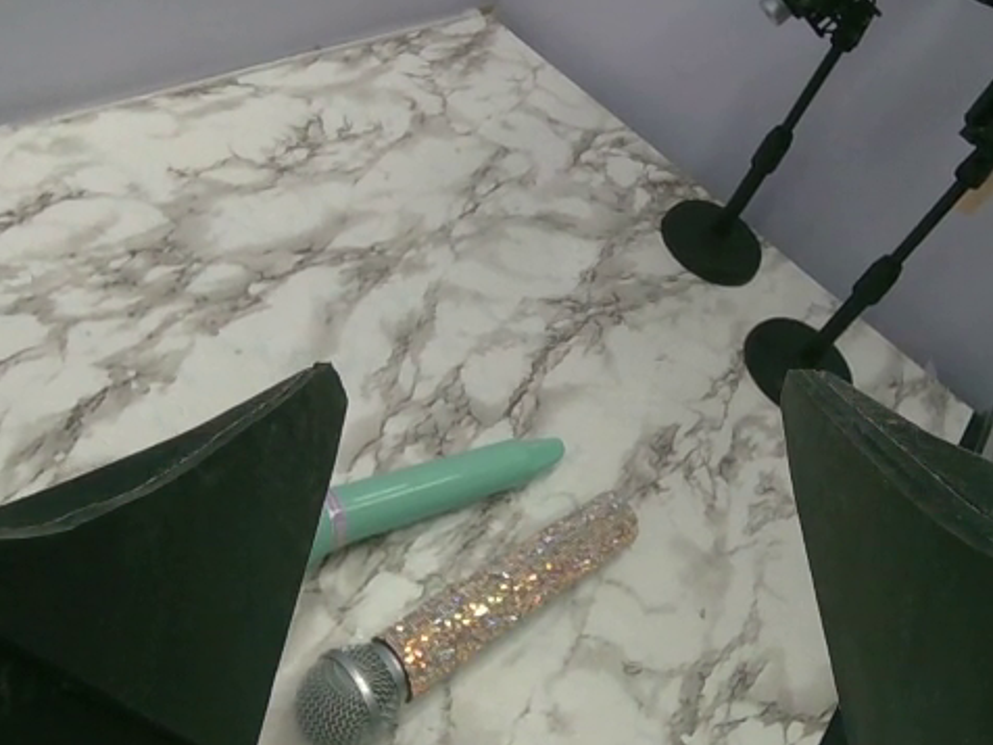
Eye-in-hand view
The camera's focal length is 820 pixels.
how far ahead along the gripper direction is the teal microphone located at (380,503)
Use cm. A rough figure will do. Spell it out. Thirteen centimetres.
Which way must you shift to be aligned with the glitter microphone located at (353,695): left or right? Left.
Checking alignment with the teal microphone located at (380,503): does the arm go left or right? Left.
distance from camera to the glitter microphone located at (353,695)? Use cm. A rough figure will do. Spell it out. Thirty-nine centimetres.
